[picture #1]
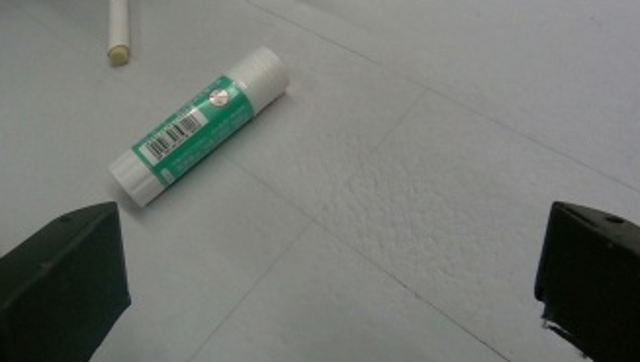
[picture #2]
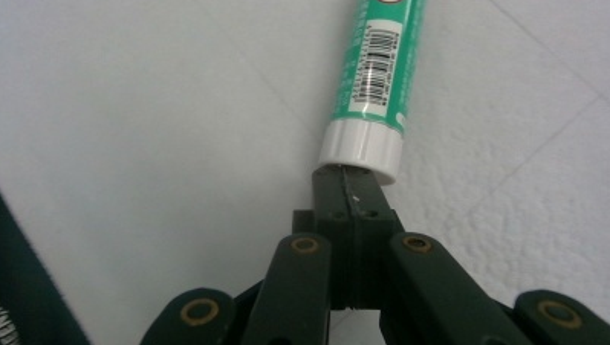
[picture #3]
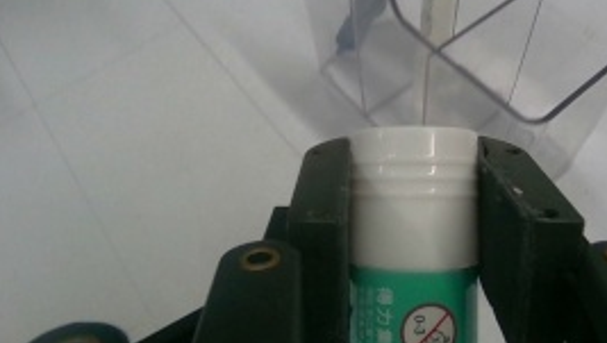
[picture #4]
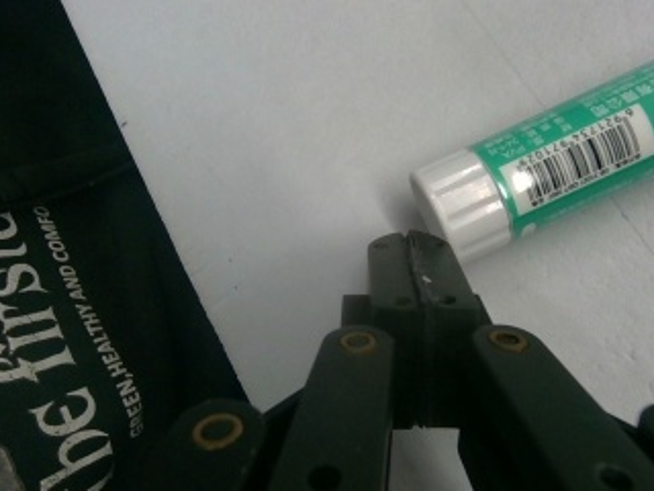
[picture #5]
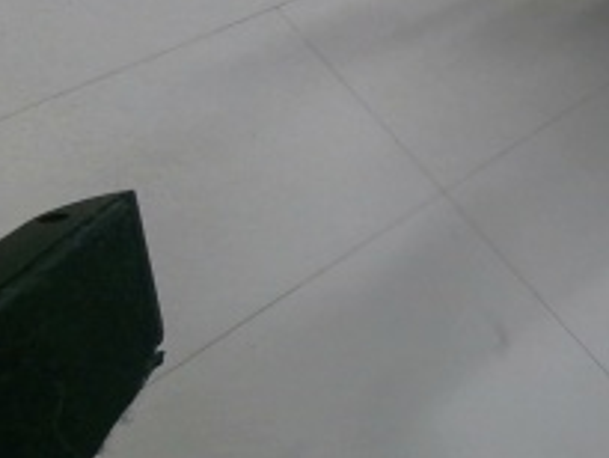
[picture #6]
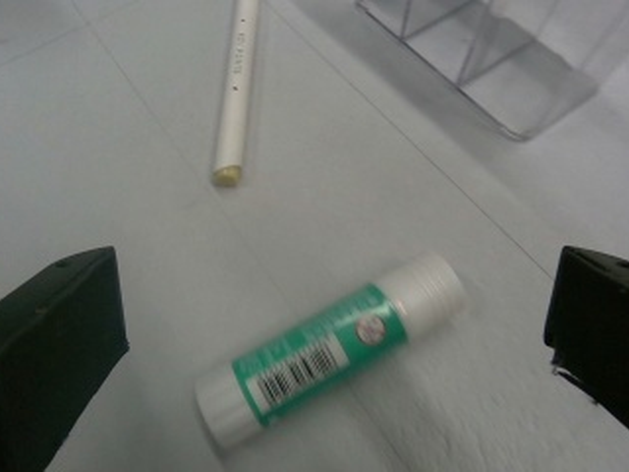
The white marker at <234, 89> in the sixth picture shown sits 8in from the camera.
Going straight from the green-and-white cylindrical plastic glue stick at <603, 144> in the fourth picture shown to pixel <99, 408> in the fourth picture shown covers 6in.
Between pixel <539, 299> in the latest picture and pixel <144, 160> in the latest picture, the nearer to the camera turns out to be pixel <539, 299> in the latest picture.
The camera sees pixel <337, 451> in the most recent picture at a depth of 6in.
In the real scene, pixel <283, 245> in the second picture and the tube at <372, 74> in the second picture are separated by 3in, point to point.
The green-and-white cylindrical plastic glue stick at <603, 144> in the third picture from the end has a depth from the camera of 4in.
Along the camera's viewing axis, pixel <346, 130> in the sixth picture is 8in out.
